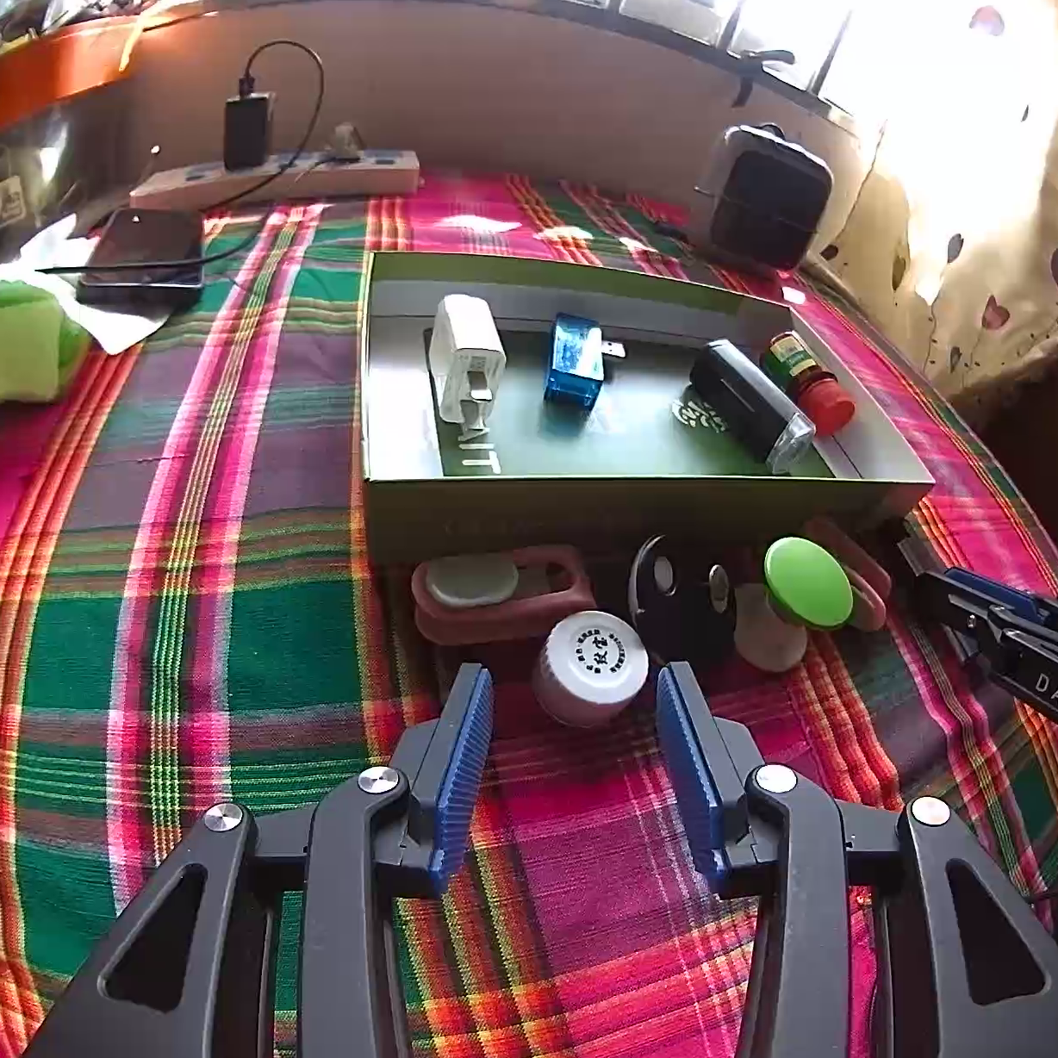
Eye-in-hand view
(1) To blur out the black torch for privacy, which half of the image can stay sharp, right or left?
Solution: left
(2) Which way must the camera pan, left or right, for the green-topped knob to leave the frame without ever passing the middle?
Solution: left
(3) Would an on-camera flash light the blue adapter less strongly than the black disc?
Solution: yes
